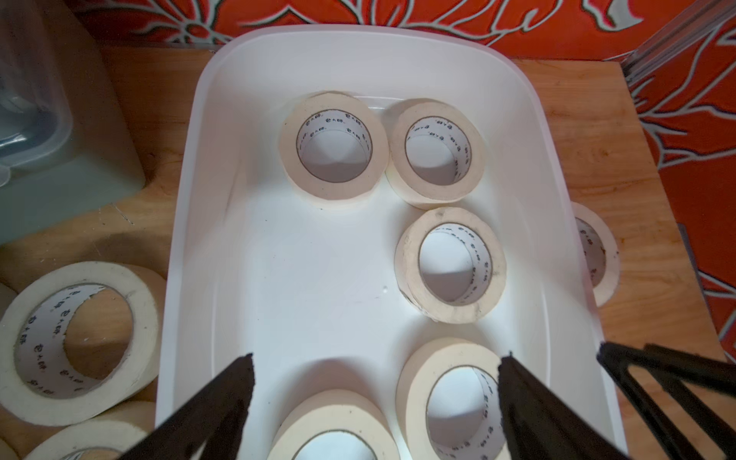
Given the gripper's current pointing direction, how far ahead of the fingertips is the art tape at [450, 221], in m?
It's 0.186 metres.
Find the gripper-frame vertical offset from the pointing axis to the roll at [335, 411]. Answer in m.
For the arm to point straight at the roll at [335, 411], its up/down shift in gripper coordinates is 0.142 metres down.
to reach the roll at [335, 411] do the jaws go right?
nope
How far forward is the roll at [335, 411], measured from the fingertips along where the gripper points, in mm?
Roughly 65 millimetres ahead of the tips.
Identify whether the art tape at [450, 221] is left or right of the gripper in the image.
Right, judging by the image.
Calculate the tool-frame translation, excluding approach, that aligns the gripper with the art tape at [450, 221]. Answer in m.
Go 0.086 metres to the right and 0.035 metres down.
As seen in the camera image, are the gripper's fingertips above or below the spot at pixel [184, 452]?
The gripper's fingertips appear above the spot at pixel [184, 452] in the camera image.
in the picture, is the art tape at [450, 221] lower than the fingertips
Nope.
